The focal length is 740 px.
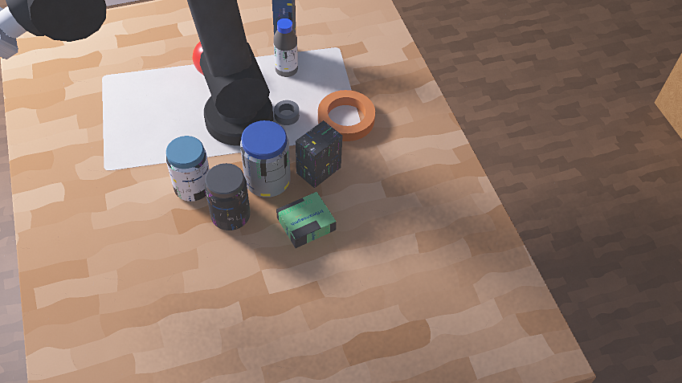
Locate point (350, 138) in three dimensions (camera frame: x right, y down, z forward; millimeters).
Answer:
(19, -104, 1449)

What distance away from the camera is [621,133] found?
2.426 meters

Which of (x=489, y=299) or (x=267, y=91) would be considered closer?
(x=489, y=299)

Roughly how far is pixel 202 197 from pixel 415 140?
1.411 feet

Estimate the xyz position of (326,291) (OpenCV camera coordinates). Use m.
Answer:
(-0.025, 0.170, 1.264)

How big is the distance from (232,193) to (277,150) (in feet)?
0.360

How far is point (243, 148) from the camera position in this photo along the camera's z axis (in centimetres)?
128.8

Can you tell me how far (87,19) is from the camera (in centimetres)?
105.3

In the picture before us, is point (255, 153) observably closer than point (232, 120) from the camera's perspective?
Yes

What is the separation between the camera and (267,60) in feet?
5.175

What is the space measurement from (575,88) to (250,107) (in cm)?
152.7

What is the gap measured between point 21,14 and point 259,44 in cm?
62.8

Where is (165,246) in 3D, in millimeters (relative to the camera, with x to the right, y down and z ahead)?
(-311, 98, 1305)

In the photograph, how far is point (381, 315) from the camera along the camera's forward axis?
1.240 m

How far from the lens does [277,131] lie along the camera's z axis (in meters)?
1.300

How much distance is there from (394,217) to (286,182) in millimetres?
210

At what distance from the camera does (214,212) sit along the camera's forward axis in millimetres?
1288

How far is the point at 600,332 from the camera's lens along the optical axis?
201.2 cm

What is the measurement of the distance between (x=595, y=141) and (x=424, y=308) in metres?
1.388

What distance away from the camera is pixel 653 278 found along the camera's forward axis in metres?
2.115
